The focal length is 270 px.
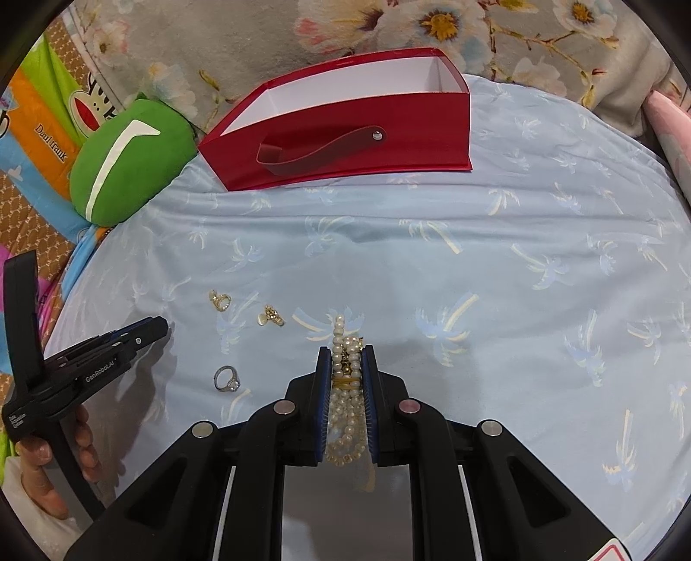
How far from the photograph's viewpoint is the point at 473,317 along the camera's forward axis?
0.158 metres

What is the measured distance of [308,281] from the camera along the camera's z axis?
0.206m

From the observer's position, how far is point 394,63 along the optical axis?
319 mm

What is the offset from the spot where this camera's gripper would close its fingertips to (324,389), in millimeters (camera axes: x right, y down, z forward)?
(-9, -3, -43)

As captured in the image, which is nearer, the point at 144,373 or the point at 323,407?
the point at 323,407

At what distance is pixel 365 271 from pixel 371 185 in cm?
10.7

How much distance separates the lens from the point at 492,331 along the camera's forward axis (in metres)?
0.149

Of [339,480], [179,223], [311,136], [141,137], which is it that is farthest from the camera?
[141,137]

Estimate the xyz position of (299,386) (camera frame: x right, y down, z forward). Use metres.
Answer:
(-0.017, 0.033, 0.088)

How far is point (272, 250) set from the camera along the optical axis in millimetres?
238

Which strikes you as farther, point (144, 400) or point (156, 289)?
point (156, 289)

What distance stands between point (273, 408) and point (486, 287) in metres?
0.157

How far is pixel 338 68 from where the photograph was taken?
13.53 inches

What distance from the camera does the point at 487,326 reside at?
0.500 ft

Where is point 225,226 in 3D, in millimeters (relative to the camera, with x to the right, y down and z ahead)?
(-141, -74, 283)

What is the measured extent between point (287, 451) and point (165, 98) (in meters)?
0.728

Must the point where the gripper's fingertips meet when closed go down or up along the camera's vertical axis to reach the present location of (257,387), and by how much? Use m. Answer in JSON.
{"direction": "down", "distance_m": 0.028}

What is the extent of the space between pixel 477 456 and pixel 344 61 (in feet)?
1.688

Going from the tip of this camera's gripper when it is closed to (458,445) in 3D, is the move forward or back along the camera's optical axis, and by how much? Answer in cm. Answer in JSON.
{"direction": "back", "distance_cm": 6.8}

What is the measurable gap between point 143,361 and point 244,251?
152 mm

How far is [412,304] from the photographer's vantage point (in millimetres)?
175

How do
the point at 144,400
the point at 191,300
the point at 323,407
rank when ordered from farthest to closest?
the point at 191,300, the point at 144,400, the point at 323,407

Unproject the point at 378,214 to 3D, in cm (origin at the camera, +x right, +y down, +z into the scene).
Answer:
(2.7, -6.7, 22.9)

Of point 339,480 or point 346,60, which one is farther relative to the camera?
point 346,60

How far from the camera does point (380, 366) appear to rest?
0.155 metres

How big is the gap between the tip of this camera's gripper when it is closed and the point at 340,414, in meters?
0.028

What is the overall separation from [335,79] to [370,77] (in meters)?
0.061
